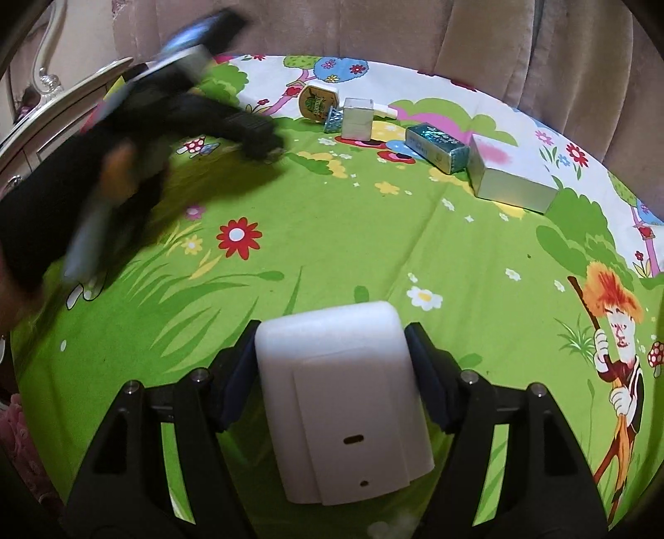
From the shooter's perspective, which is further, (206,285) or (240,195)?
(240,195)

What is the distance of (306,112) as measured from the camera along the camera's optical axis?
0.28 m

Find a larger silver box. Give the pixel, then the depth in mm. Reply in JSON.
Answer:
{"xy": [510, 178], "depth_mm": 179}

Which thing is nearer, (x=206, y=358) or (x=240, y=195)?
(x=206, y=358)

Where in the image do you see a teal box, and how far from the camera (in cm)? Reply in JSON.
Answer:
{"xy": [437, 147], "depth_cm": 21.7}

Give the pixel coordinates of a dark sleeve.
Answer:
(50, 199)

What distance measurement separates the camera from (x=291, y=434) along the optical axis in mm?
74

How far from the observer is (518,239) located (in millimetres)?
170

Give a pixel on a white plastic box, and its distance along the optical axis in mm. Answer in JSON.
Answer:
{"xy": [340, 393], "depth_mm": 81}

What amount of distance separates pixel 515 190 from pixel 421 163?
0.322 feet

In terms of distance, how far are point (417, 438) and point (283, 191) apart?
18.8cm

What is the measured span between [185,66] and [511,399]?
0.741 feet

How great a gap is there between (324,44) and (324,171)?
0.36 meters

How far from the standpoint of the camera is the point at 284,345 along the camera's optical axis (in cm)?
9.1

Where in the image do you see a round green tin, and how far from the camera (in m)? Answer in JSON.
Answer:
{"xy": [317, 101], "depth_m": 0.261}

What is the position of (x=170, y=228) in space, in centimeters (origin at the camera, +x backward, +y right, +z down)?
(-17.2, -13.2, -2.4)

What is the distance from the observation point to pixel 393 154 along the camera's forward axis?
0.24 metres

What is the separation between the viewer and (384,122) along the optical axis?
29.3cm

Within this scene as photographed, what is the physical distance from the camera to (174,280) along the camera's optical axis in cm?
14.1

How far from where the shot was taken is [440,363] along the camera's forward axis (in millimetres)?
82

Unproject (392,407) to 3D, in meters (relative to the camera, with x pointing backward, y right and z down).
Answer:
(-0.079, 0.021, 0.054)

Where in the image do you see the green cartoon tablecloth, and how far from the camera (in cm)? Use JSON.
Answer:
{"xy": [332, 231], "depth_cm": 16.9}

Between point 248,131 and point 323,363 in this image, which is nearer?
point 323,363
